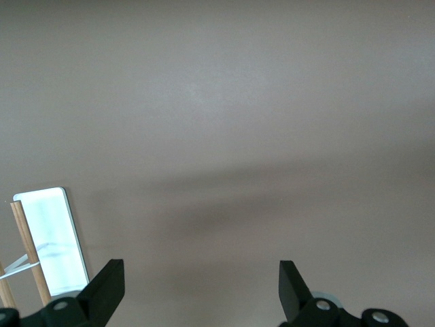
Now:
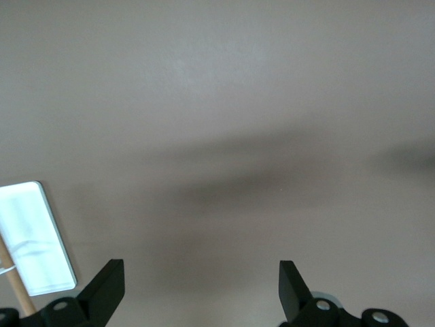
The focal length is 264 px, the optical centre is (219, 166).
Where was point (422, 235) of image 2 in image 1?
[413, 245]
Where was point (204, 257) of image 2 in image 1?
[209, 262]
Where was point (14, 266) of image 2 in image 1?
[39, 262]
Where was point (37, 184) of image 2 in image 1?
[61, 190]
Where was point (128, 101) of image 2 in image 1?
[147, 117]
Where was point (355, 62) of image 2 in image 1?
[345, 87]
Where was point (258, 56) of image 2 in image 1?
[261, 81]
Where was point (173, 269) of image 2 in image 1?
[180, 273]
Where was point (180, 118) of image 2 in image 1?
[192, 133]
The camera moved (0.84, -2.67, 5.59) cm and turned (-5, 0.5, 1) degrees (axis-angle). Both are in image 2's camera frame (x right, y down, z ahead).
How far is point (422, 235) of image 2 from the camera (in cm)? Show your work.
Same point in image 1: (413, 245)
Lens distortion: small
Corrected for the turn = (413, 245) rotated by (5, -0.5, -1) degrees = (407, 217)
Disparity in y = 217 - 235 = -18 px
Pixels from centre = 217 - 166 = 51 px
Depth = (focal length · move down - pixels from centre · move ahead) / disparity = (264 · (-2.67) - 51 · 5.59) / (-18) = (-704.88 - 285.09) / (-18) = -989.97 / (-18) = 55.0 cm
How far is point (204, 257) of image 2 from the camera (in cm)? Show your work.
Same point in image 1: (209, 262)
Lens distortion: small
Corrected for the turn = (209, 262) rotated by (5, -0.5, -1) degrees = (208, 237)
Disparity in y = 237 - 257 = -20 px
Pixels from centre = 237 - 166 = 71 px
Depth = (focal length · move down - pixels from centre · move ahead) / disparity = (264 · (-2.67) - 71 · 5.59) / (-20) = (-704.88 - 396.89) / (-20) = -1101.77 / (-20) = 55.1 cm
